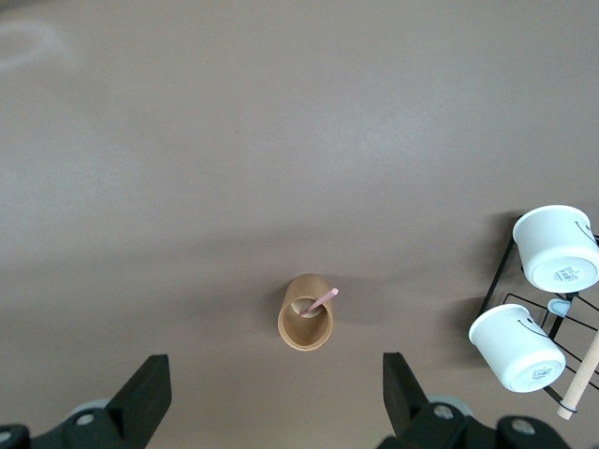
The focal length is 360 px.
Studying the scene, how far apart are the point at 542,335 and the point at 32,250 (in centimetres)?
84.5

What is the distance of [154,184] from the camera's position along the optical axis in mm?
631

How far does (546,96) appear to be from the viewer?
571mm

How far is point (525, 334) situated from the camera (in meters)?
0.48

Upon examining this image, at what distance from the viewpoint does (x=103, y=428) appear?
9.9 cm

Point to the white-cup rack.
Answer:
[559,321]

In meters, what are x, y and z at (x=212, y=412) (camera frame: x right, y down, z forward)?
(-0.168, 0.355, 0.682)

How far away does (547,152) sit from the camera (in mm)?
583

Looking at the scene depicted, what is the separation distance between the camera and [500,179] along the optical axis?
0.59 metres

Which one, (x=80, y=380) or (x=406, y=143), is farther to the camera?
(x=80, y=380)

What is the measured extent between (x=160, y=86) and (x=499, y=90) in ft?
1.82

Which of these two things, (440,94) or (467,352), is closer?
(440,94)

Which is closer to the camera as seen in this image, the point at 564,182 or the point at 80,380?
the point at 564,182

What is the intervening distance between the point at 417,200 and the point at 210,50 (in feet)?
1.40

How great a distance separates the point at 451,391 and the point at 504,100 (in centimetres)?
50.9

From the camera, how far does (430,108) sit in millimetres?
585

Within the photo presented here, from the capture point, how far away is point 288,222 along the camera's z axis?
0.63m

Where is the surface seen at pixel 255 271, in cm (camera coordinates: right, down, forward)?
(-8.2, 8.1, 64.2)
